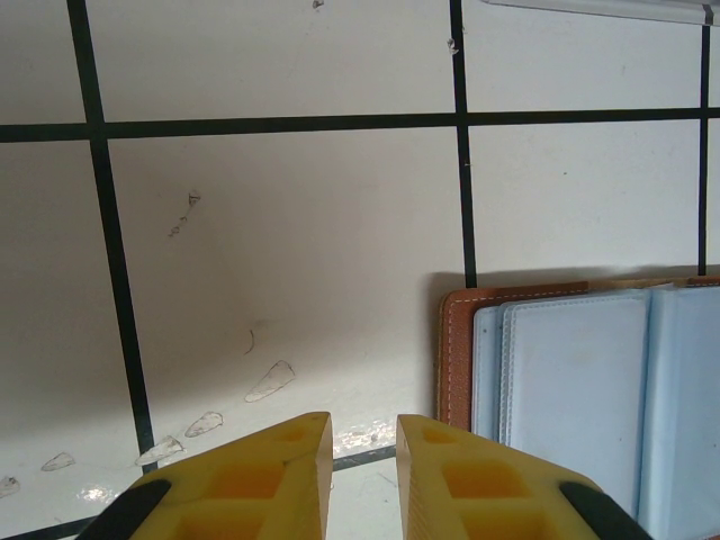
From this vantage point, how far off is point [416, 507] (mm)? 63
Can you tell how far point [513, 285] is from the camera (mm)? 146
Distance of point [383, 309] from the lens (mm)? 134
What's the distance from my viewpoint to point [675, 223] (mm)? 163
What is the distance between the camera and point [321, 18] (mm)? 120
